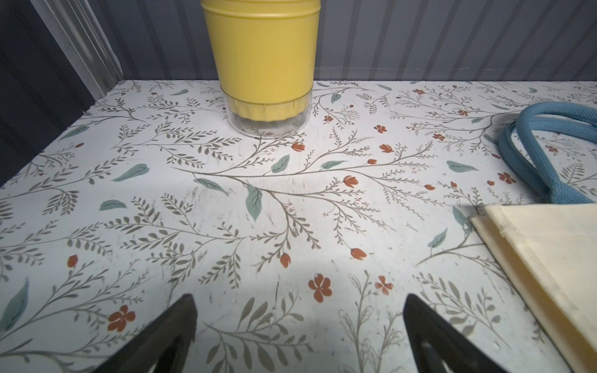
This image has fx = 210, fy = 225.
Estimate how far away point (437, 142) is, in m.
0.27
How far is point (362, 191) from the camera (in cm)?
20.8
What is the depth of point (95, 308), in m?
0.14
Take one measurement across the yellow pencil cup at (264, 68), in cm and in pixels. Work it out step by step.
Real size ≈ 9.9 cm
Opposite edges: (216, 68), (313, 68)
Size in the image = 313 - 216 = 97 px
